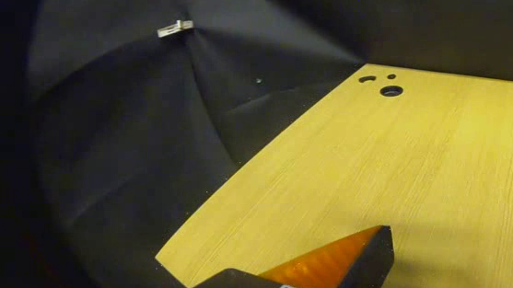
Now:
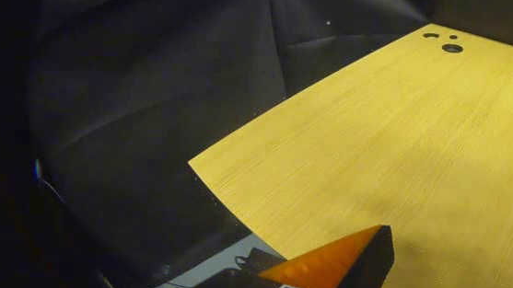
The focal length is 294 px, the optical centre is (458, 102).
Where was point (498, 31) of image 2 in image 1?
[438, 62]
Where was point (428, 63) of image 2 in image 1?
[371, 110]
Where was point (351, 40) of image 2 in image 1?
[286, 95]
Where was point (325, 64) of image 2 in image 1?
[266, 125]
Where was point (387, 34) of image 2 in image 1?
[323, 83]
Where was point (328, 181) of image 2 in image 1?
hidden
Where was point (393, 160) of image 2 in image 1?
hidden
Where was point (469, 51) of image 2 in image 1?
[410, 90]
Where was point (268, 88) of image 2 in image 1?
[214, 161]
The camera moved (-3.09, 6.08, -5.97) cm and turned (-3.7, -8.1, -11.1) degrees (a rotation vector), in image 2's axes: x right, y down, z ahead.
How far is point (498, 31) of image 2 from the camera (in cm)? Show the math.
Match in image 1: (438, 62)
Lens distortion: too large to triangulate
Depth ≈ 75.2 cm
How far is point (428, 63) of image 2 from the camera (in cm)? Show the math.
Match in image 1: (371, 110)
Lens distortion: too large to triangulate
Depth ≈ 65.8 cm
